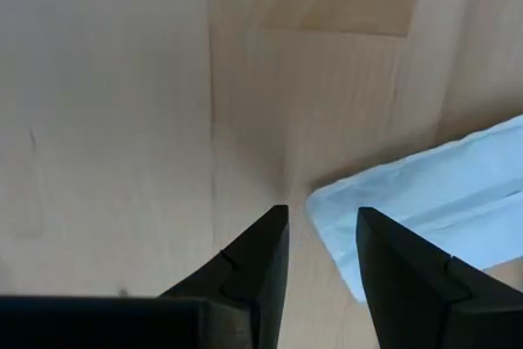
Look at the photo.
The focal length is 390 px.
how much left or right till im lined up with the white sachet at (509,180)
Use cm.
right: 5.4 centimetres

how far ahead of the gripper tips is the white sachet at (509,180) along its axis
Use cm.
roughly 0.5 centimetres

